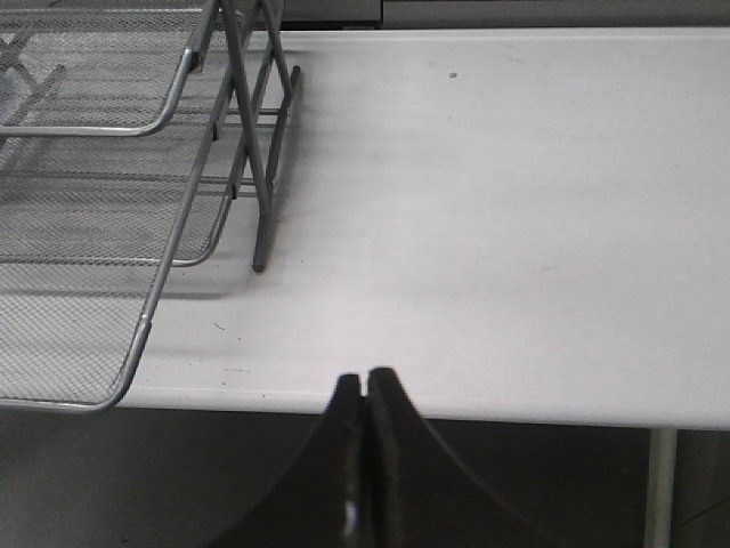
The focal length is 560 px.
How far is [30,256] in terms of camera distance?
45.6 cm

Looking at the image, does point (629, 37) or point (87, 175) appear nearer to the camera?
point (87, 175)

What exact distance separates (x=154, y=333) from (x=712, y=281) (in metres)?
0.451

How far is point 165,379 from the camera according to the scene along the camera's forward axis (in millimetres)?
428

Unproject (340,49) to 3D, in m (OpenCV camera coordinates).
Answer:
(-0.025, -0.249, 0.666)

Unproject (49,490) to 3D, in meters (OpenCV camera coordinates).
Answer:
(-0.579, 0.426, 1.051)

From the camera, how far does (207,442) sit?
3.576 ft

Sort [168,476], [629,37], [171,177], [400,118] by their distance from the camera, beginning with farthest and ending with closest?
[168,476] → [629,37] → [400,118] → [171,177]

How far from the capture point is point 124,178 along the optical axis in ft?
1.770

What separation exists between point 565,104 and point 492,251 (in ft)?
0.707

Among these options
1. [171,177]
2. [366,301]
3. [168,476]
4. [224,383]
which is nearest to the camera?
[224,383]

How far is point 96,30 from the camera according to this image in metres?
0.515

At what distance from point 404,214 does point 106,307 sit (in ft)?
0.877

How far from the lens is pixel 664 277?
0.461m

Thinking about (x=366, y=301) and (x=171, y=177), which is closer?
(x=366, y=301)

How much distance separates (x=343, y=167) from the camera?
0.553m

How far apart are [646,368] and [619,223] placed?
0.139 metres

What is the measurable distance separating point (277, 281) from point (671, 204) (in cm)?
35.6

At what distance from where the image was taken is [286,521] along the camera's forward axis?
0.066 metres

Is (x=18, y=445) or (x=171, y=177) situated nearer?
(x=171, y=177)

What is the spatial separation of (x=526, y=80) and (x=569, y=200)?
17.6 cm

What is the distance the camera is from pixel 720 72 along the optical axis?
612mm

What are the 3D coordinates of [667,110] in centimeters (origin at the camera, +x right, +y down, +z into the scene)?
(31.4, -15.4, 58.1)
